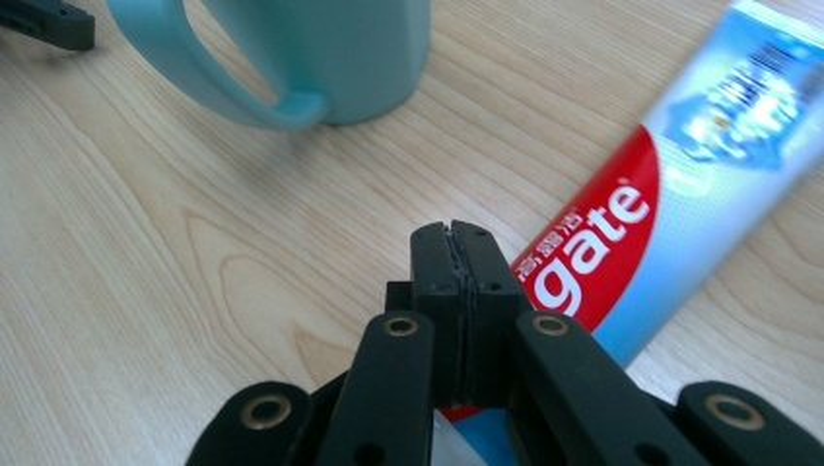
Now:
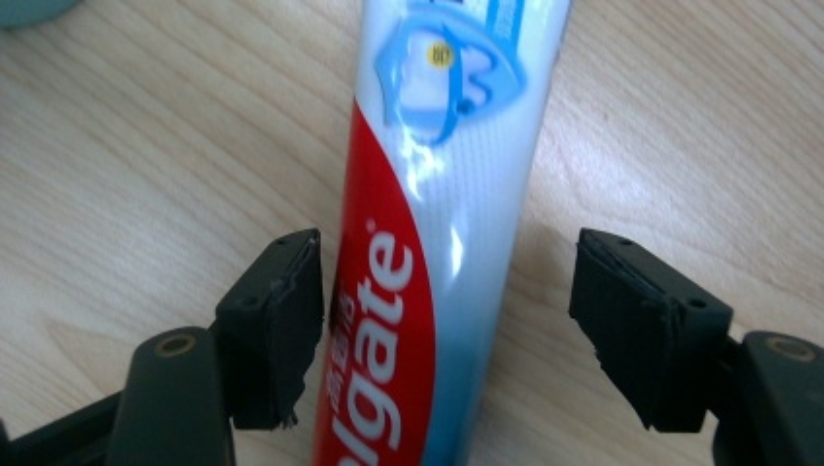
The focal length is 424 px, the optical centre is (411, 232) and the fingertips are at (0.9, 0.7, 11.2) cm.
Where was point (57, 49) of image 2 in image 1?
[364, 138]
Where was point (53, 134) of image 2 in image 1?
[346, 188]
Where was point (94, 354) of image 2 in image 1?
[329, 365]
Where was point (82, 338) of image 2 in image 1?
[324, 350]
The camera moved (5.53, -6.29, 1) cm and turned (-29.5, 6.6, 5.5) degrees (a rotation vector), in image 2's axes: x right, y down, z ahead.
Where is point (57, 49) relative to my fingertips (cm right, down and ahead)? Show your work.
Same point in image 1: (364, 138)
Lens distortion: small
With the camera's turn undone = (364, 138) rotated by (29.5, -6.6, -5.5) degrees = (264, -146)
Parallax in x = 264 − 57 = 207 px
Pixels from centre = 264 − 411 = -147 px
Depth = (focal length × move right − pixels from centre × move ahead) ÷ parallax = (424 × 5.53 − (-147) × 1) ÷ 207 = (2344.72 − (-147)) ÷ 207 = 2491.72 ÷ 207 = 12.0 cm
Right of the camera = (x − centre x) × depth ÷ focal length = (57 − 411) × 12.0 ÷ 424 = -10.0 cm
Down from the camera = (y − centre y) × depth ÷ focal length = (49 − 232) × 12.0 ÷ 424 = -5.2 cm
From the fingertips = (right, down, depth) − fingertips = (-10.0, -5.2, 12.0) − (0.9, 0.7, 11.2) = (-10.9, -5.9, 0.8) cm
Between the fingers? no
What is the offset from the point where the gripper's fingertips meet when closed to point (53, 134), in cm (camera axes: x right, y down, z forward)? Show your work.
Same point in image 1: (346, 188)
Lens distortion: small
With the camera's turn undone = (346, 188) rotated by (29.5, -6.6, -5.5) degrees = (256, -63)
Parallax in x = 256 − 53 = 203 px
Pixels from centre = 256 − 411 = -155 px
Depth = (focal length × move right − pixels from centre × move ahead) ÷ parallax = (424 × 5.53 − (-155) × 1) ÷ 203 = (2344.72 − (-155)) ÷ 203 = 2499.72 ÷ 203 = 12.3 cm
Right of the camera = (x − centre x) × depth ÷ focal length = (53 − 411) × 12.3 ÷ 424 = -10.4 cm
Down from the camera = (y − centre y) × depth ÷ focal length = (134 − 232) × 12.3 ÷ 424 = -2.8 cm
From the fingertips = (right, down, depth) − fingertips = (-10.4, -2.8, 12.3) − (0.9, 0.7, 11.2) = (-11.3, -3.5, 1.1) cm
Between the fingers? no
